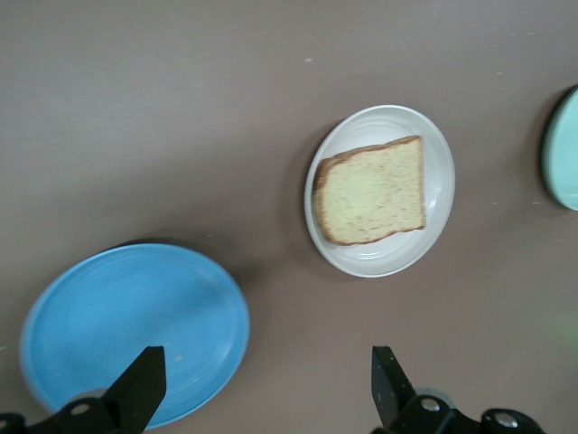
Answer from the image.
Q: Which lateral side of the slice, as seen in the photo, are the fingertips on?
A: left
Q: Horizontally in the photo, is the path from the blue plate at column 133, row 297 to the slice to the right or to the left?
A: right
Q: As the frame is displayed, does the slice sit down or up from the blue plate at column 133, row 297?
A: up
